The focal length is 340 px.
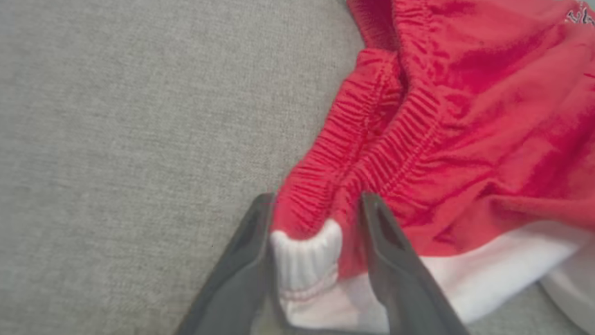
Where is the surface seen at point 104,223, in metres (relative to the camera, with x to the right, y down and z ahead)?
(-0.057, 0.017, 0.104)

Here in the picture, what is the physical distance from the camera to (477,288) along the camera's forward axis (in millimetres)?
104

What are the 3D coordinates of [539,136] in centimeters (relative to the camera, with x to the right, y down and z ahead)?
(9.9, -1.3, 13.2)

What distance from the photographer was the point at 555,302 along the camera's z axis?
117mm

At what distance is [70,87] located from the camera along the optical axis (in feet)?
0.426

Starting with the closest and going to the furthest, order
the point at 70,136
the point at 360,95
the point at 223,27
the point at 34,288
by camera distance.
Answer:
the point at 34,288, the point at 70,136, the point at 360,95, the point at 223,27

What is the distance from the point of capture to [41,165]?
11.1 centimetres

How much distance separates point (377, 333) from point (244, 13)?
158mm

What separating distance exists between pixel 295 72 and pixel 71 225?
105 millimetres

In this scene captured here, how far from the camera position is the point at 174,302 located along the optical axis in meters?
0.096

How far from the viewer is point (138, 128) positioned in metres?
0.125

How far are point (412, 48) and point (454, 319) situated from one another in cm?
11.9

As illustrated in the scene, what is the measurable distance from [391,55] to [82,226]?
0.135 metres

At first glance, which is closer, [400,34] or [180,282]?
[180,282]

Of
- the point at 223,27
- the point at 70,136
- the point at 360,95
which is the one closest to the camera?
the point at 70,136

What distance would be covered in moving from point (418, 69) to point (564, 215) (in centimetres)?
7.7

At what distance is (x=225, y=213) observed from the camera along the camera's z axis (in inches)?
4.44

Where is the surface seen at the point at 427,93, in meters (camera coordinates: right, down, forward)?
(0.051, -0.029, 0.131)

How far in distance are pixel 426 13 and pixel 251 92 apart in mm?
93

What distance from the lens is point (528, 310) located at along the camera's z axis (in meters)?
0.115

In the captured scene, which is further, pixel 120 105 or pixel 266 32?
pixel 266 32

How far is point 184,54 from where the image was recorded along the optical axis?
0.151m

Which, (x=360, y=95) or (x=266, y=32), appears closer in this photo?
(x=360, y=95)
